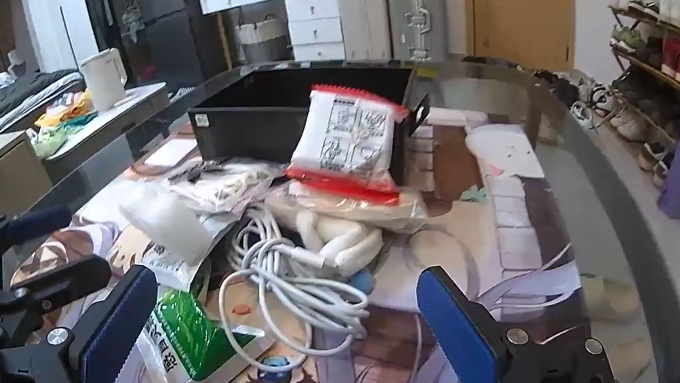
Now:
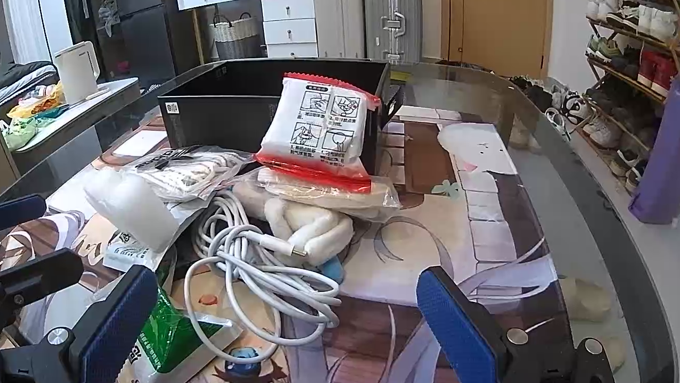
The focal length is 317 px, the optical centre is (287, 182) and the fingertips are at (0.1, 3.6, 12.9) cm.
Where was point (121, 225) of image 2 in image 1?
[155, 237]
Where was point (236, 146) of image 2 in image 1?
[267, 157]
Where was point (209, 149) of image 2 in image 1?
[240, 161]
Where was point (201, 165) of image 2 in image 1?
[233, 178]
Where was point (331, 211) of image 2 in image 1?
[360, 223]
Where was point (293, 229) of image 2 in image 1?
[324, 241]
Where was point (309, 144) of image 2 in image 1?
[338, 159]
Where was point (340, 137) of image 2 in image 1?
[368, 151]
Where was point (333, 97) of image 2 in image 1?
[361, 111]
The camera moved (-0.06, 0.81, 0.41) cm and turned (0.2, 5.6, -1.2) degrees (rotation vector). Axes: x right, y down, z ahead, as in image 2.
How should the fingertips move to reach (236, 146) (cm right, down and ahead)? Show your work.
Match in image 1: (267, 157)
Lens distortion: small
Without the rotation = (267, 157) rotated by (-0.2, -5.6, 1.2) degrees = (236, 157)
Disparity in y = 157 − 146 = 11 px
Pixels from centre = 157 − 182 = -25 px
Depth = (focal length × move down − pixels from centre × move ahead) ÷ disparity = (317 × 0.81 − (-25) × 0.41) ÷ 11 = (256.77 − (-10.25)) ÷ 11 = 267.02 ÷ 11 = 24.3 cm
Right of the camera = (x − centre x) × depth ÷ focal length = (236 − 287) × 24.3 ÷ 317 = -3.9 cm
Down from the camera = (y − centre y) × depth ÷ focal length = (146 − 182) × 24.3 ÷ 317 = -2.8 cm
From the fingertips = (right, down, depth) − fingertips = (-3.9, -2.8, 24.3) − (0.1, 3.6, 12.9) = (-4.0, -6.4, 11.4) cm
Between the fingers? no
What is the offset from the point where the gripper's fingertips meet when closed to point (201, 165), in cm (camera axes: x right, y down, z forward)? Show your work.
Match in image 1: (233, 178)
Lens distortion: small
Without the rotation = (233, 178) rotated by (-0.2, -5.6, 1.2) degrees = (201, 178)
Disparity in y = 178 − 165 = 13 px
Pixels from centre = 178 − 182 = -4 px
Depth = (focal length × move down − pixels from centre × move ahead) ÷ disparity = (317 × 0.81 − (-4) × 0.41) ÷ 13 = (256.77 − (-1.64)) ÷ 13 = 258.41 ÷ 13 = 19.9 cm
Right of the camera ≈ -5.6 cm
Down from the camera ≈ -1.1 cm
From the fingertips = (right, down, depth) − fingertips = (-5.6, -1.1, 19.9) − (0.1, 3.6, 12.9) = (-5.7, -4.7, 7.0) cm
Between the fingers? no
